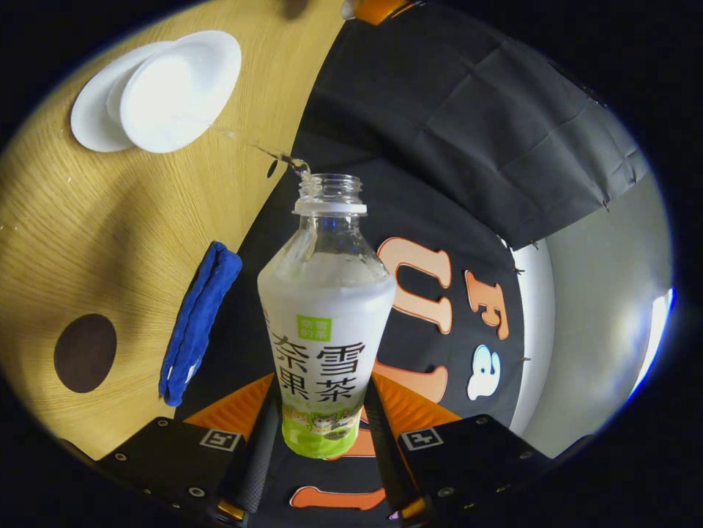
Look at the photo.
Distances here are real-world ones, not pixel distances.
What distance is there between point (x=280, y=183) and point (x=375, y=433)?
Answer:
26.3 inches.
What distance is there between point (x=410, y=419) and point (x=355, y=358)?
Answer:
1.6 inches.
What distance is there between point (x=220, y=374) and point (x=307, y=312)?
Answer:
19.8 inches.
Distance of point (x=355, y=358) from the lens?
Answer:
3.3 inches.
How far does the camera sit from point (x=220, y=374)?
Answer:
15.9 inches.
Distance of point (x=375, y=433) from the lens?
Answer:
3.0 inches.
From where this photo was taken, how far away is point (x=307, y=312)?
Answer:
2.8 inches.
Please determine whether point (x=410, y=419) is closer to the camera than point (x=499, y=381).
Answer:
Yes.
